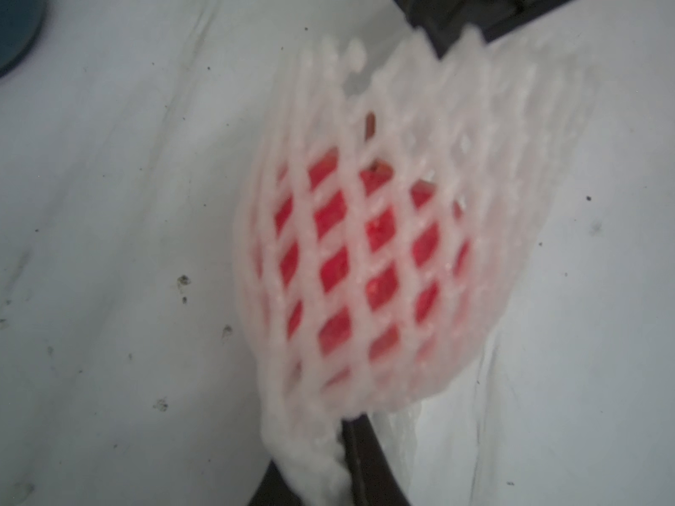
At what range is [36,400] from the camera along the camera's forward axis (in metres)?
0.090

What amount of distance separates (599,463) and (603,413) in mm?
17

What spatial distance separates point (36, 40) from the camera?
0.348ft

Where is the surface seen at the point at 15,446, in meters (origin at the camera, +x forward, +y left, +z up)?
(0.087, 0.102, -0.057)

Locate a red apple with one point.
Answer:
(383, 287)

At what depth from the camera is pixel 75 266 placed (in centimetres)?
9.7

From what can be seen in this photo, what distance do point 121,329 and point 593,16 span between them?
0.849ft

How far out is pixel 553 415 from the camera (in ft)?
0.375

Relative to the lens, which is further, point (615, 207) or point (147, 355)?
point (615, 207)

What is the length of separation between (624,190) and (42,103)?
0.250m

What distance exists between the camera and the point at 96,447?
9.0 centimetres

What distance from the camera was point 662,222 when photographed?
136 mm

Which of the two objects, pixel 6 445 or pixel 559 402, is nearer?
pixel 6 445

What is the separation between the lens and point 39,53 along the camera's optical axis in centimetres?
10.5

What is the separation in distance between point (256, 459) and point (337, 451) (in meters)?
0.046

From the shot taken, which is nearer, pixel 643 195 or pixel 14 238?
pixel 14 238

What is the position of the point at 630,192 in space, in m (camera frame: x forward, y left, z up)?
(0.136, -0.137, 0.026)

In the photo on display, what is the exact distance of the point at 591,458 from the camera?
0.114m
